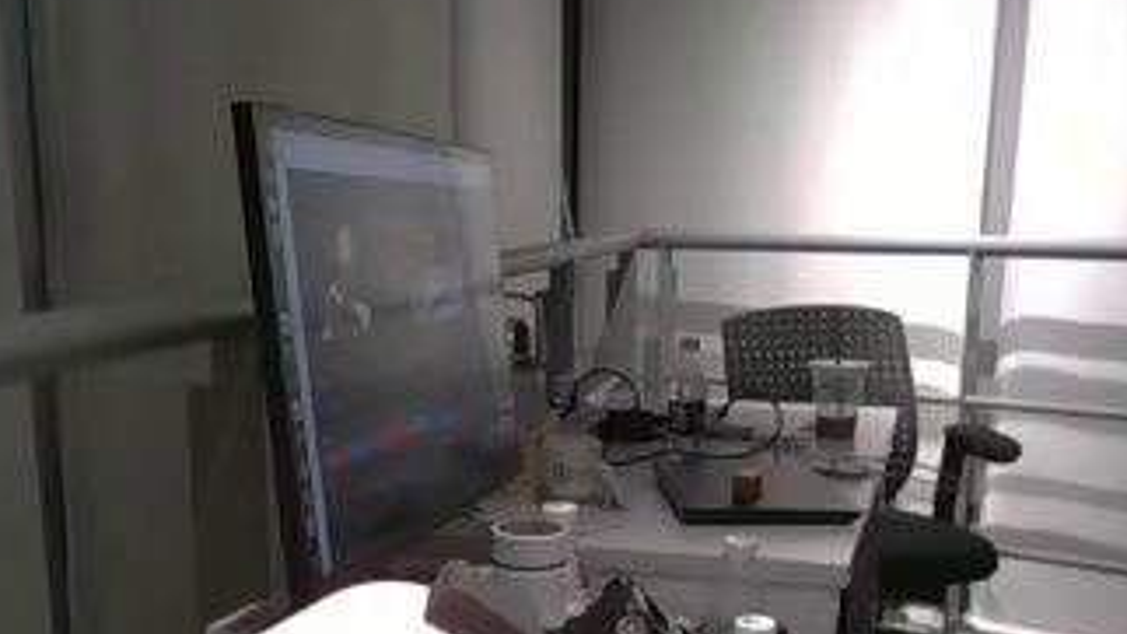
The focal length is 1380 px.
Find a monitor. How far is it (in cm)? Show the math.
Pixel: (372, 257)
Edge pixels: (360, 129), (406, 546)
Span in the image = √((406 − 360)² + (546 − 129)²) = 420 px
Real span ≈ 35.8 cm
Depth = focal length × real span / span in the image = 1380 × 35.8 / 420 = 117.6 cm
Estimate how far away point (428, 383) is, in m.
1.286
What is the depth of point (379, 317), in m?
1.159
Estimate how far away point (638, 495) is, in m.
1.681
